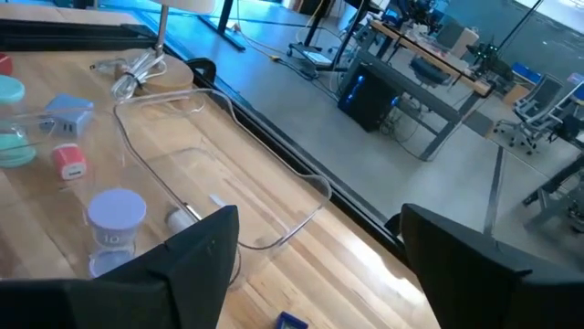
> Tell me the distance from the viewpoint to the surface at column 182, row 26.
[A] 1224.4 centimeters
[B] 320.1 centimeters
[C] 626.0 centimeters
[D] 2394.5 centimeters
[B] 320.1 centimeters
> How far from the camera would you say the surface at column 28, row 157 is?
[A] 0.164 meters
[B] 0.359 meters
[B] 0.359 meters
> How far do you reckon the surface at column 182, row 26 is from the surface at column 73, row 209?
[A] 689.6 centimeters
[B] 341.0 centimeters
[B] 341.0 centimeters
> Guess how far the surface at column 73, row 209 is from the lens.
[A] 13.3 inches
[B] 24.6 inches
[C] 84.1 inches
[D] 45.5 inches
[A] 13.3 inches
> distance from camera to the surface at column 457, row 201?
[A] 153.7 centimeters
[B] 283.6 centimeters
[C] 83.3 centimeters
[B] 283.6 centimeters
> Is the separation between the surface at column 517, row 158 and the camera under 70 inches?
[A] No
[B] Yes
[A] No
